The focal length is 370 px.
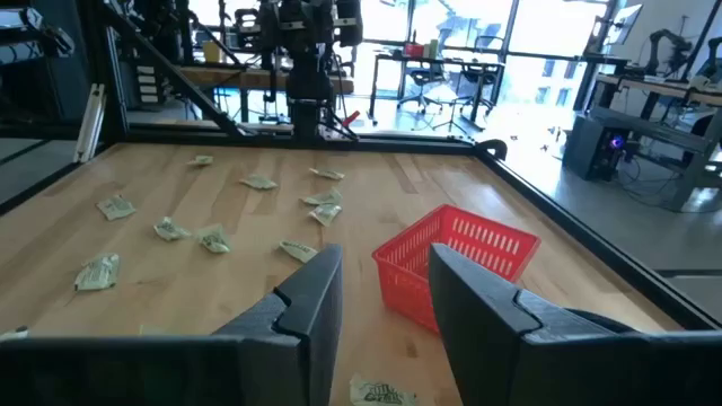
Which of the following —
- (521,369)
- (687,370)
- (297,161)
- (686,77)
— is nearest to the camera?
(687,370)

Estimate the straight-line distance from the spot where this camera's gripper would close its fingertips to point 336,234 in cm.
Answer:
35.4

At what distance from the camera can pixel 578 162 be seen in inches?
132.57

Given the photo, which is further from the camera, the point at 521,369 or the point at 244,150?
the point at 244,150

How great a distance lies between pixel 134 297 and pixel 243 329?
1.100 ft

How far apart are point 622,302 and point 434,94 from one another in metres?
4.478

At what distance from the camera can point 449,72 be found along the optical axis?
14.646 ft

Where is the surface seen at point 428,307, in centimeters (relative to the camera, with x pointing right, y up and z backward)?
(5.8, -9.0, -30.9)

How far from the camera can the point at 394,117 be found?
4406mm

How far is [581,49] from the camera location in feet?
13.544

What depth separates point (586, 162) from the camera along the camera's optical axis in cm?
327.0

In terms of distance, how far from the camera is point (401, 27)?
4.341m

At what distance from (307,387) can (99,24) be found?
2.490 feet

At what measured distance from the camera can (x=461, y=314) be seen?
8.5 cm

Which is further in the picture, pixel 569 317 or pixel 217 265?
pixel 217 265

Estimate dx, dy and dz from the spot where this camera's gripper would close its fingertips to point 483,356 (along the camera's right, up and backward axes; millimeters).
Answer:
(15, -13, 35)

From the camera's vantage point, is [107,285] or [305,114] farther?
[305,114]

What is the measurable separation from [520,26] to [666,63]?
60.83 inches

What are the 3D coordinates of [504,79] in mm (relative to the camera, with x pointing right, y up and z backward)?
(1770, 1473, -4443)

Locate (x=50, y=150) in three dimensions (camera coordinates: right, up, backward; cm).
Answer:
(-57.8, 9.4, -67.9)

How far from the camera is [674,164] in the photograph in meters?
2.983

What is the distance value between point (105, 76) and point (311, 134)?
1.233 ft

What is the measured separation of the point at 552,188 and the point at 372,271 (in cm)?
309.3

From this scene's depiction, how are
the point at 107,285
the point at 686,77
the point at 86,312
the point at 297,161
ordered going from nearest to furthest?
1. the point at 86,312
2. the point at 107,285
3. the point at 297,161
4. the point at 686,77

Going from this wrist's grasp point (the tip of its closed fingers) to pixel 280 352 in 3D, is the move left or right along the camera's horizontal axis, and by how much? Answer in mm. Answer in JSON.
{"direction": "left", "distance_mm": 21}

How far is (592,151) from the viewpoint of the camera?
10.474ft

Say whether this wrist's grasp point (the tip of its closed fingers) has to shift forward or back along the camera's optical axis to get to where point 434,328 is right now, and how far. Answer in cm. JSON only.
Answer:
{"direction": "forward", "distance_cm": 20.7}
